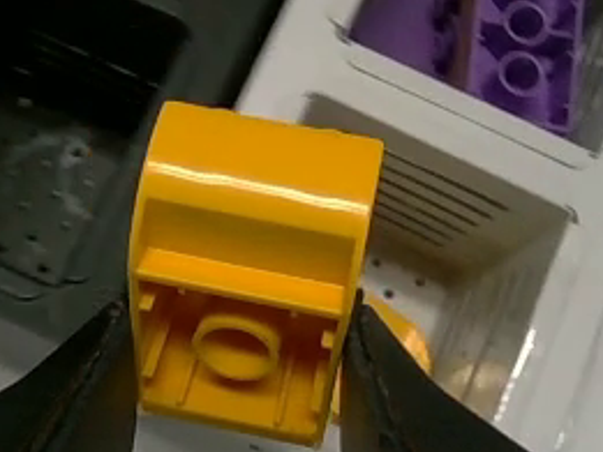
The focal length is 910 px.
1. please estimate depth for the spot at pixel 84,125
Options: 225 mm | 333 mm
333 mm
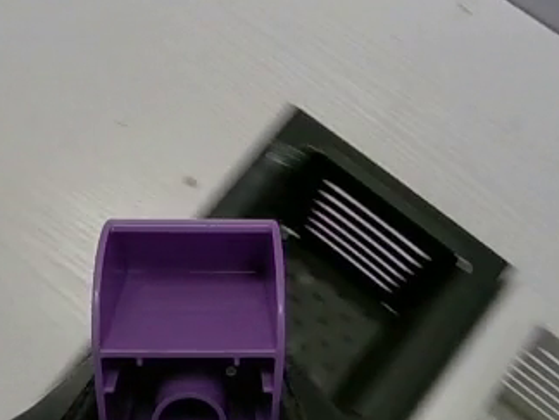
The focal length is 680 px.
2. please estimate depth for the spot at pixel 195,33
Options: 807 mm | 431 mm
431 mm
